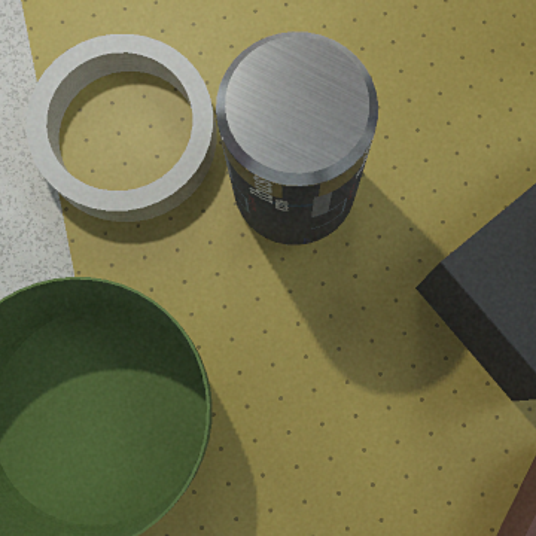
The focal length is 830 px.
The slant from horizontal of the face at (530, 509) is 89°.
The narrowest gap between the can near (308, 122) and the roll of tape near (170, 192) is 1.4 centimeters.
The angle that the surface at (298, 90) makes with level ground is 0°.
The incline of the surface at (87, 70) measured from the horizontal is 89°.
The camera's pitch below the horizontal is 80°.
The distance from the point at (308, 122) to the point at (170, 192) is 12.0 centimeters.
